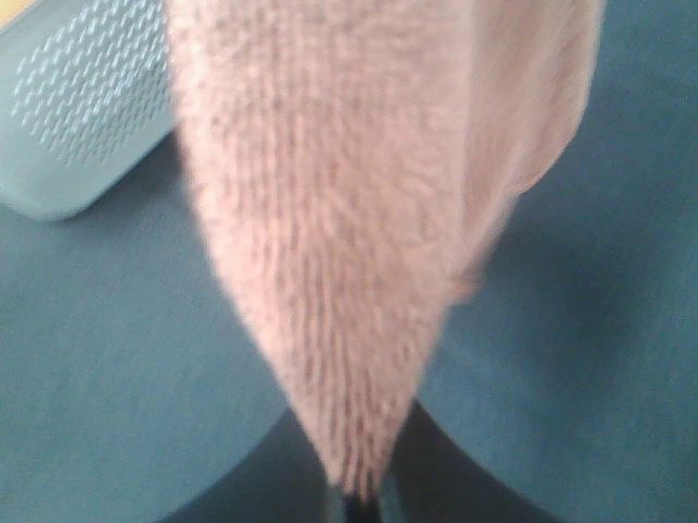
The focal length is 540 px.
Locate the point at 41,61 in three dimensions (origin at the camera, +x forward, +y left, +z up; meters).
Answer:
(0.331, 0.185, 0.109)

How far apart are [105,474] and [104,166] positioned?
0.696ft

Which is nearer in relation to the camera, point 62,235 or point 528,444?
point 528,444

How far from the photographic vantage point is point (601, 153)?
1.238 feet

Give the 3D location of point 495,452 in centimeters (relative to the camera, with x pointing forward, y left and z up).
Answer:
(31.2, -8.3, -11.9)

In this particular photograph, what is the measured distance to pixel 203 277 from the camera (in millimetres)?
376

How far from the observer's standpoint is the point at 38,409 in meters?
0.355

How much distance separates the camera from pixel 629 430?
310 mm

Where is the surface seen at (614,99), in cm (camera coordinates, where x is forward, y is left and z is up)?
(39.4, -18.9, 10.2)

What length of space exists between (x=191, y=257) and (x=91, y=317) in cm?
7.7

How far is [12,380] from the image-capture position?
1.194ft

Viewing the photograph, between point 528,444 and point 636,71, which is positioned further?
point 636,71

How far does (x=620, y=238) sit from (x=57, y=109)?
37.2 centimetres

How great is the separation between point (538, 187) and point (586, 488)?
0.610 feet

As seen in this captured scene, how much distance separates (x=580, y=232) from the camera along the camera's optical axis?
0.357 m

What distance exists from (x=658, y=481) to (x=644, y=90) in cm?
26.0

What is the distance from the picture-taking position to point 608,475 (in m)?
0.303

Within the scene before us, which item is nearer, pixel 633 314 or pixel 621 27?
pixel 633 314

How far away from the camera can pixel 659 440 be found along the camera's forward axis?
12.08 inches

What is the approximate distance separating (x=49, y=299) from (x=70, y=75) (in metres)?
0.153

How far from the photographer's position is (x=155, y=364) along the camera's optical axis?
0.356 metres
